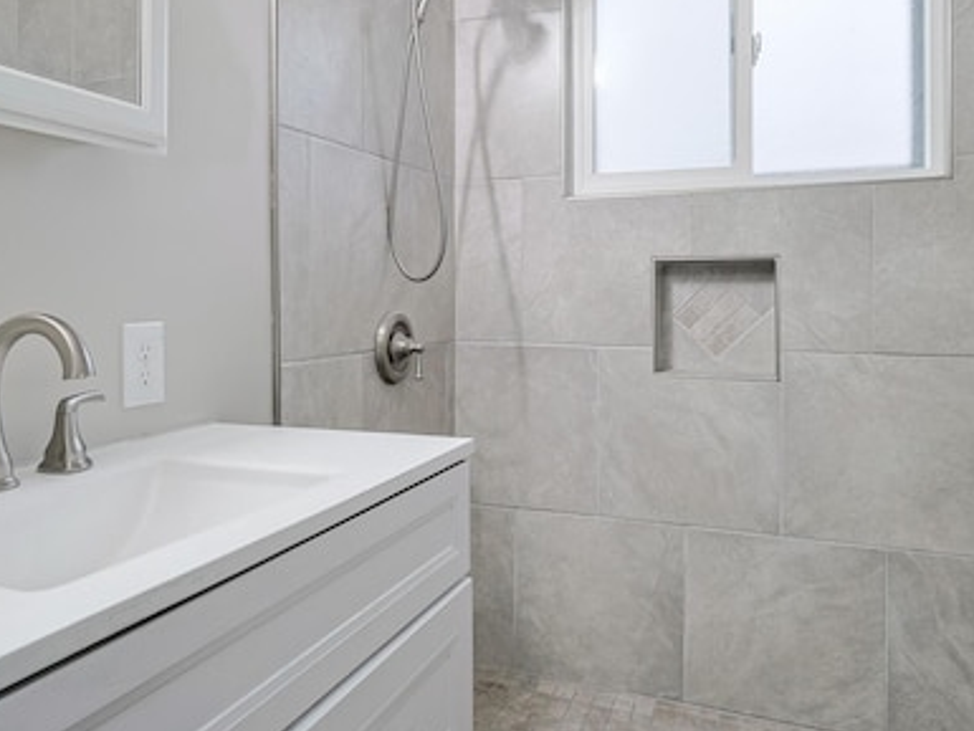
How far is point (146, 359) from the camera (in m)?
1.15
